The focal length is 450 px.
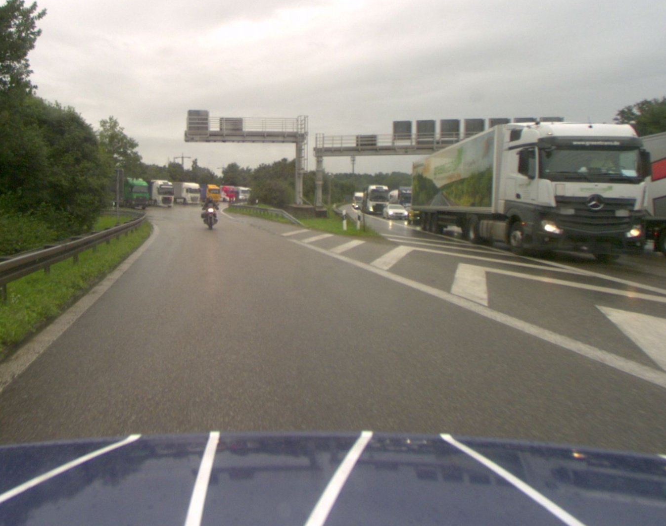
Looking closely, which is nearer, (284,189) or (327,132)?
(327,132)

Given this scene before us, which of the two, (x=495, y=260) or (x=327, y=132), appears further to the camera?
(x=327, y=132)

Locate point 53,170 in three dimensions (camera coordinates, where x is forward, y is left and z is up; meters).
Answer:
(18.56, 13.13, 4.23)

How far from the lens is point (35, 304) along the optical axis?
6.07 metres

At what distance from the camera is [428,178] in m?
25.5

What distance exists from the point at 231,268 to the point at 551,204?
8617 millimetres

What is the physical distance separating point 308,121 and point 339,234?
15.7m

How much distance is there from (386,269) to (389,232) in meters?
11.2

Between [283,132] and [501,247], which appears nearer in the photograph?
[501,247]

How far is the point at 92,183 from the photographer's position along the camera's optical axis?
19.6m

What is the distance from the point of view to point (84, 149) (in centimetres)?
2016

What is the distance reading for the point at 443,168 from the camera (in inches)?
884

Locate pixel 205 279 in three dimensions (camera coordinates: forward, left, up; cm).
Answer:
(928, 271, -38)

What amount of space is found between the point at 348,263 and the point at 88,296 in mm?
5783

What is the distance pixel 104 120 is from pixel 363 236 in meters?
43.5

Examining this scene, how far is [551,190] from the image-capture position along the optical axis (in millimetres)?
13406

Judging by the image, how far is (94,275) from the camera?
8.44 m

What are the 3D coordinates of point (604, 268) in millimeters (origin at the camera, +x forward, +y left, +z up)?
(12038, -5737, -28)

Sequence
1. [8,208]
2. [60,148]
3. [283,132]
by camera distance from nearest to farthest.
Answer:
[8,208] → [60,148] → [283,132]

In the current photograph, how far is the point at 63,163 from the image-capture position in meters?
19.1

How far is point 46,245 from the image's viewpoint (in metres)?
16.1

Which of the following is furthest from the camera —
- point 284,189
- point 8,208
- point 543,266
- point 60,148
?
point 284,189

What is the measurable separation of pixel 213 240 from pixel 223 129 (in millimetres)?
16981
